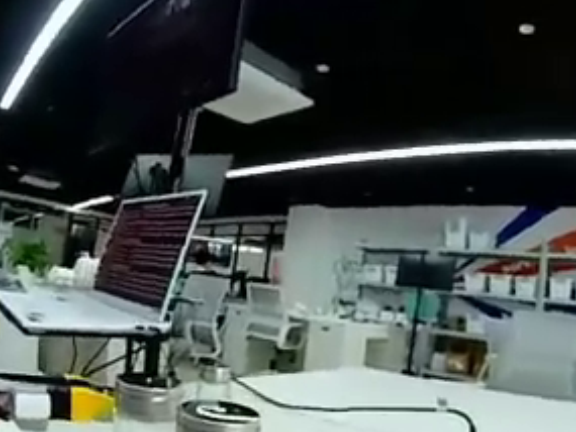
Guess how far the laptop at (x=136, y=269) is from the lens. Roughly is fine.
approx. 80 centimeters
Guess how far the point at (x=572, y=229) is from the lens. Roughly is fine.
approx. 441 centimeters
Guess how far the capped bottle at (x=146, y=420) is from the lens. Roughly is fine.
approx. 26 centimeters
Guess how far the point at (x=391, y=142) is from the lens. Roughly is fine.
approx. 451 centimeters
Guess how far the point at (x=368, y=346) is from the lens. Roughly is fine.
approx. 397 centimeters
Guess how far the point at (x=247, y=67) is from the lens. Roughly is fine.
approx. 303 centimeters
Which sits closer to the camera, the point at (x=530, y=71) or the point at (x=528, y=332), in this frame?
the point at (x=528, y=332)
